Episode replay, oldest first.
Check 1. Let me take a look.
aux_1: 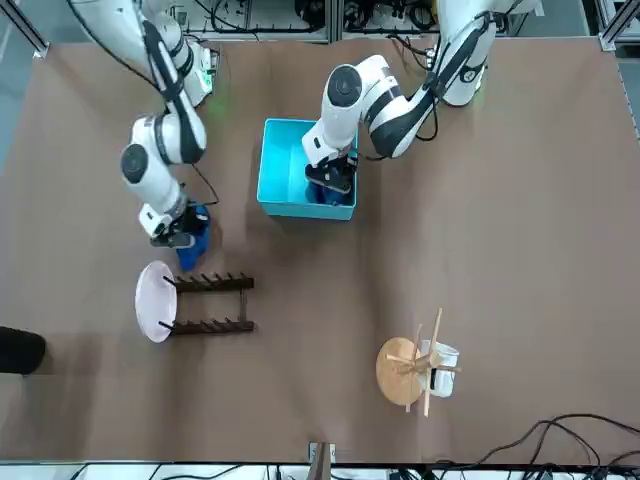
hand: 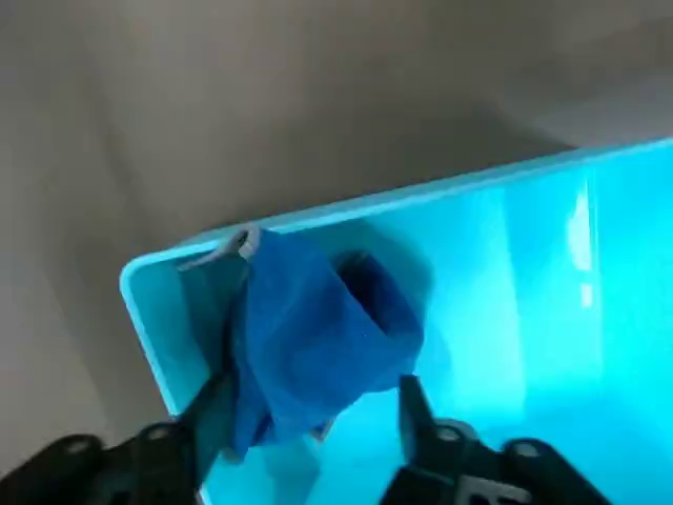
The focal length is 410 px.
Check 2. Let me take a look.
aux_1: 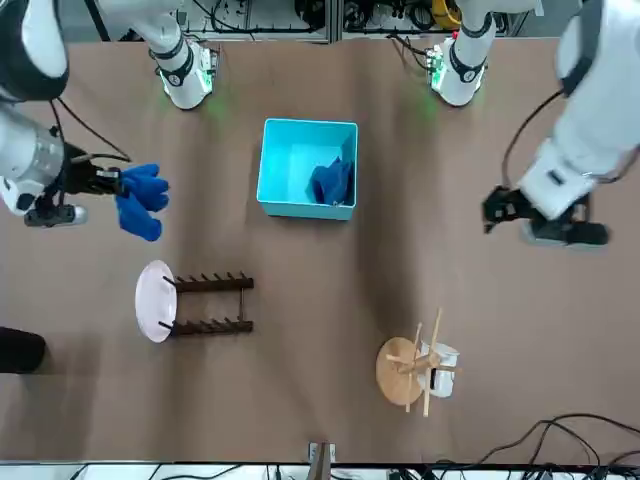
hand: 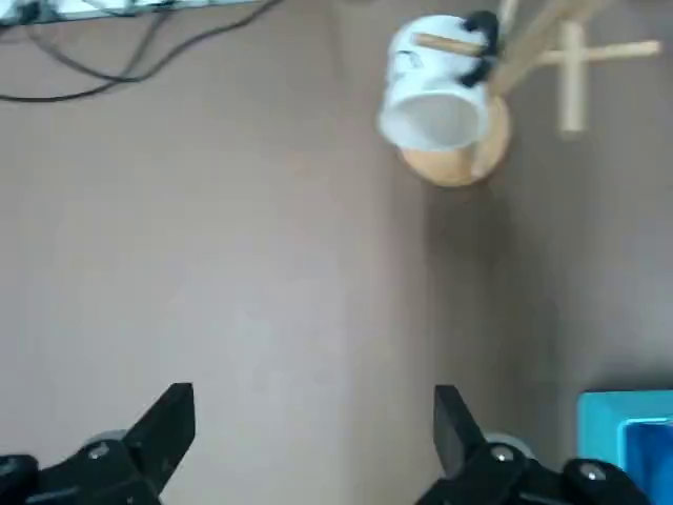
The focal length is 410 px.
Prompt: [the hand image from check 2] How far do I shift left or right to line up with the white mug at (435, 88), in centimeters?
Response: 8.4 centimetres right

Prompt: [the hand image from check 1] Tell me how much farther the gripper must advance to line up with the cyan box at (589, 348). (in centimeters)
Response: 18.0 centimetres

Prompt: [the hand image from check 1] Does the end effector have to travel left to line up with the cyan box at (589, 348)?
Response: no

